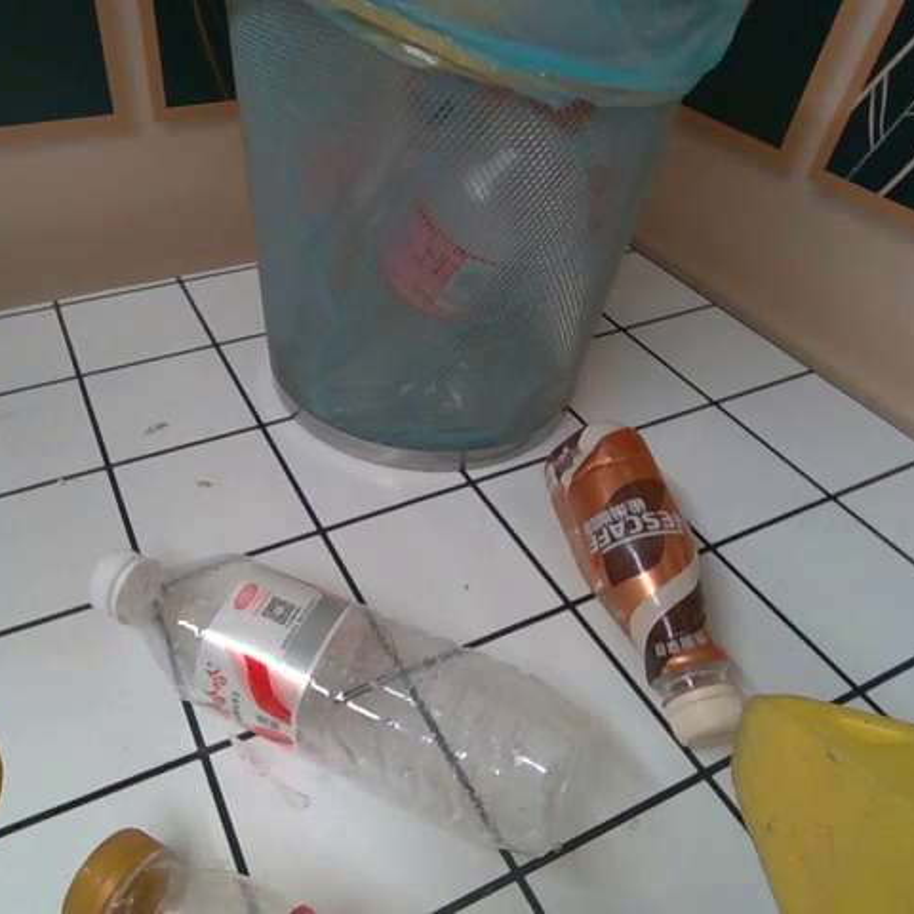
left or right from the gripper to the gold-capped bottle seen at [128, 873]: left
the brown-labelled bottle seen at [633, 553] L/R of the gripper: right
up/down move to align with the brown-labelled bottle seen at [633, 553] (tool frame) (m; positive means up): -0.126
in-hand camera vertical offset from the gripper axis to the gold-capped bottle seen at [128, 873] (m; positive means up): -0.167
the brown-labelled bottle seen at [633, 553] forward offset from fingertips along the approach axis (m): 0.236
